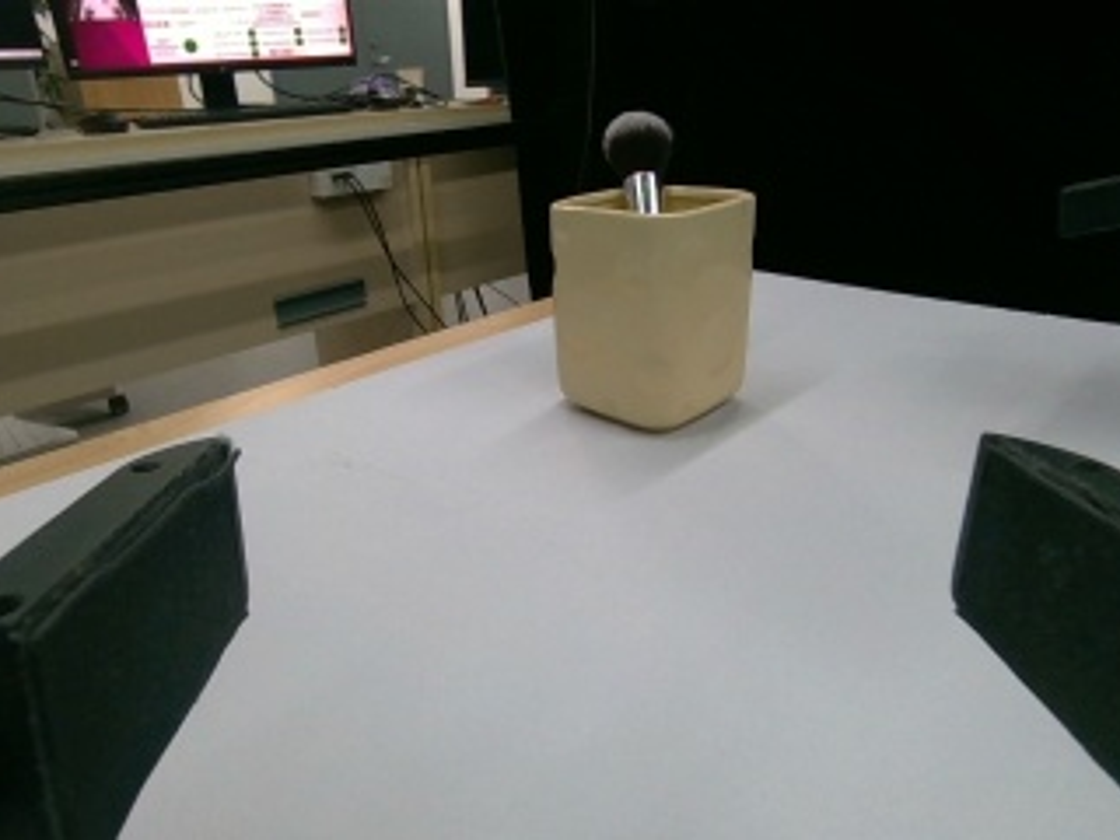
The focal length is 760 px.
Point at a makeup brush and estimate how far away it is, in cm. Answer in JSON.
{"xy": [642, 138], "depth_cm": 40.0}
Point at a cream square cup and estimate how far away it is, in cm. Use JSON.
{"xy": [652, 292], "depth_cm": 34.9}
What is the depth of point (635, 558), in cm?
28.8
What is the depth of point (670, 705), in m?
0.22
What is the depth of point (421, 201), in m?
1.66
